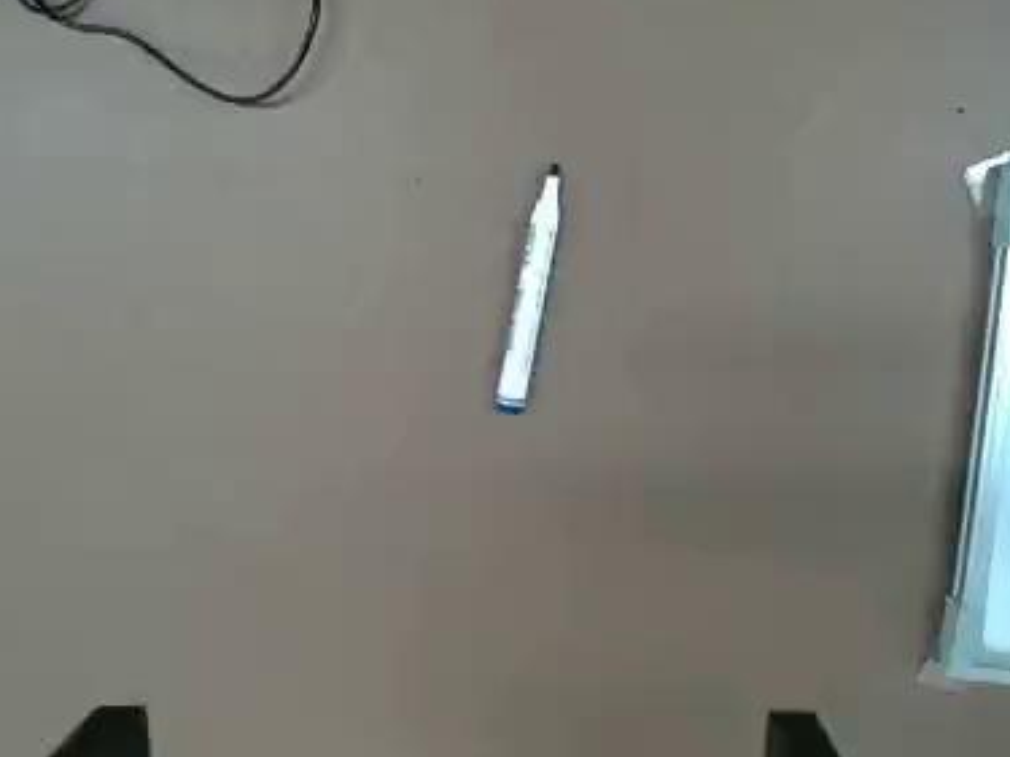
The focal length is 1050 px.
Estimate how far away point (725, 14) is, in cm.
55.8
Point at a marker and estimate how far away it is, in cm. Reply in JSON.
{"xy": [526, 294], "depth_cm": 57.0}
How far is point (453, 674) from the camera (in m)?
0.608
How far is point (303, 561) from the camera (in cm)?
59.7
